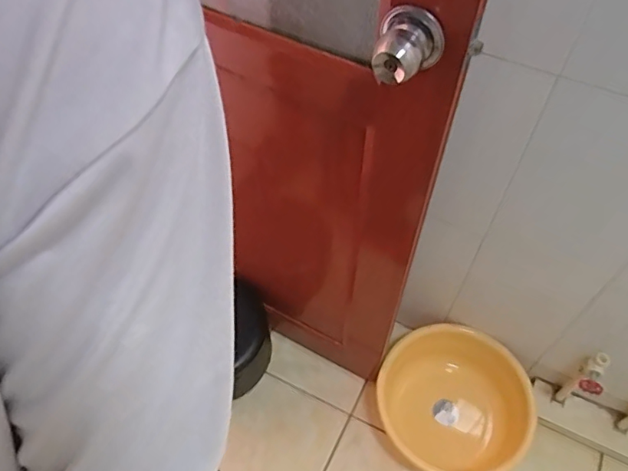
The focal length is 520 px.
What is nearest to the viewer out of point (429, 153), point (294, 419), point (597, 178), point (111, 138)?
point (111, 138)

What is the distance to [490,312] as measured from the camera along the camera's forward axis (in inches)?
51.56

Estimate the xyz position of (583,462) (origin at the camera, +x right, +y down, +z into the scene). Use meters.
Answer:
(0.683, 0.574, 1.283)

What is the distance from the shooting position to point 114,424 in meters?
0.22

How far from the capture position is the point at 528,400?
126.2 cm

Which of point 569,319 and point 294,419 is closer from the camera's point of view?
point 569,319

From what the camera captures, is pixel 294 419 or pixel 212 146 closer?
pixel 212 146

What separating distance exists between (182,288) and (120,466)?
9.1cm

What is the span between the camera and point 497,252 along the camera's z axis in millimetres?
1171

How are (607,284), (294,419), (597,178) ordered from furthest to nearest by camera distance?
(294,419) > (607,284) > (597,178)

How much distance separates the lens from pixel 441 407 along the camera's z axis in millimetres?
1364

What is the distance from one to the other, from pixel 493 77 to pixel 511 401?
0.85 metres

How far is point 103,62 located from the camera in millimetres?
140

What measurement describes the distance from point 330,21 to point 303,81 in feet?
2.04

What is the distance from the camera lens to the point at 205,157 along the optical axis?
0.19 m

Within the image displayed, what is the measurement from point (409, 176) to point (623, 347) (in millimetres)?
713

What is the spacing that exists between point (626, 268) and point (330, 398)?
31.03 inches

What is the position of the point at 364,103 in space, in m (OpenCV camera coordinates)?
(0.070, -0.182, 0.710)

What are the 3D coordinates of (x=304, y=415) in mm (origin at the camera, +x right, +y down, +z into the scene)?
(-26, 480, 1371)

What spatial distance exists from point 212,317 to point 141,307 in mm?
34

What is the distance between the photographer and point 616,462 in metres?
1.28

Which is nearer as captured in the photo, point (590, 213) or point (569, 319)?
point (590, 213)

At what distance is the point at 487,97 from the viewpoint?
89.3 centimetres
